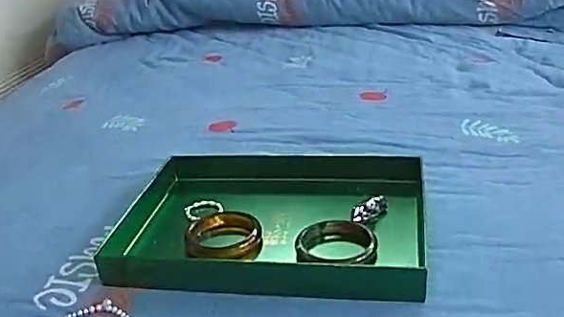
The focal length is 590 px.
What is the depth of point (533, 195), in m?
0.617
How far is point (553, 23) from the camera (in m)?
1.273
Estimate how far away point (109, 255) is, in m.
0.521
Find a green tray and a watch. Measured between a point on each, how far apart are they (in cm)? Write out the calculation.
Green tray: at (260, 276), depth ≈ 49.7 cm
Watch: at (371, 207), depth ≈ 59.1 cm
Gap in the image plane ≈ 12.6 cm
Depth gap = 59.1 − 49.7 = 9.4 cm
Straight-line distance = √(gap in the image plane² + depth gap²) = √(12.6² + 9.4²) = 15.7 cm
